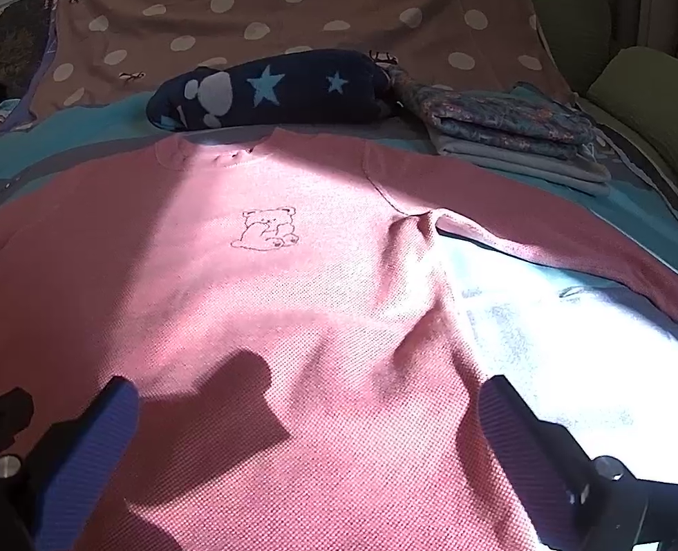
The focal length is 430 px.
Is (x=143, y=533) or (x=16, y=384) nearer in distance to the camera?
(x=143, y=533)

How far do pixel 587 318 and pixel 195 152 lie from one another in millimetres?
406

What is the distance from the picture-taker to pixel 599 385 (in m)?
0.21

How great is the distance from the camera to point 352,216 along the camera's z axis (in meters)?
0.33

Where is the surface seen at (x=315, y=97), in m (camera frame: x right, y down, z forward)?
(-0.026, -0.216, 0.487)

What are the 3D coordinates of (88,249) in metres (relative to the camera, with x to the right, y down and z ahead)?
(-0.199, -0.019, 0.297)

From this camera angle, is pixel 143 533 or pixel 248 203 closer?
pixel 143 533

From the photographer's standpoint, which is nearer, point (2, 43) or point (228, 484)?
point (228, 484)

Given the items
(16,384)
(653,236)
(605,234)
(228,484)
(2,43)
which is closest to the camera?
(228,484)

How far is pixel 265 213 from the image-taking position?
0.34 metres

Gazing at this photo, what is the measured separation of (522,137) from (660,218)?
24.0 cm

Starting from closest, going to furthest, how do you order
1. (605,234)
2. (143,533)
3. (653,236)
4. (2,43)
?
(143,533) → (605,234) → (653,236) → (2,43)

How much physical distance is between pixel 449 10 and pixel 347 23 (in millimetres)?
292

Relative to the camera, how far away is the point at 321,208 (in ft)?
1.11

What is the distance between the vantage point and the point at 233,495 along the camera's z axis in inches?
6.36

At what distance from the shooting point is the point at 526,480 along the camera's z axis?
0.257ft

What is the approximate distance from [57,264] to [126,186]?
12.3 cm

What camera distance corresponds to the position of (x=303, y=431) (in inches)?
7.51

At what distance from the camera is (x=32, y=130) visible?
692 mm

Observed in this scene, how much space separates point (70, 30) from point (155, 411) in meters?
1.31

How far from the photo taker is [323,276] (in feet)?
0.91

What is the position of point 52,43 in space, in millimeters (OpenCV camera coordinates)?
(-871, -712, 942)

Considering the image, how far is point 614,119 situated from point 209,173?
111.5 cm
